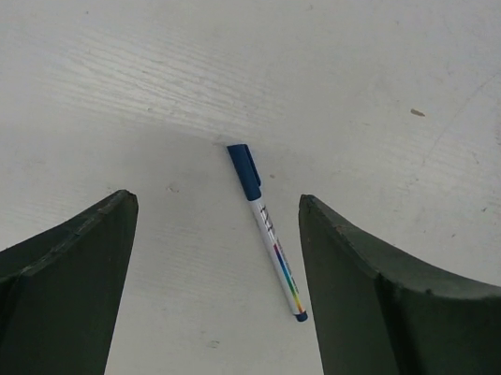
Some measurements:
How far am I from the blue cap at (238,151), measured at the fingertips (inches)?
~5.4 in.
